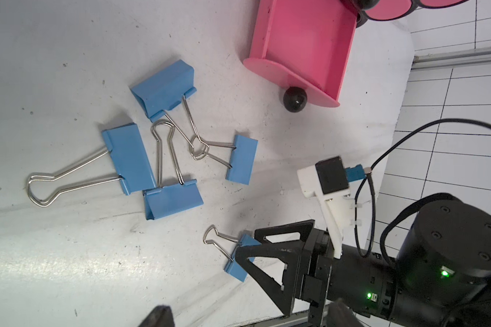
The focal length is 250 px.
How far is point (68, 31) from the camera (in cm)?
16.5
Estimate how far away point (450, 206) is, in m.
0.20
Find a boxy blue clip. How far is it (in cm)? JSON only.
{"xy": [159, 93], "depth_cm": 20.0}
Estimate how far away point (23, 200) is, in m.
0.16
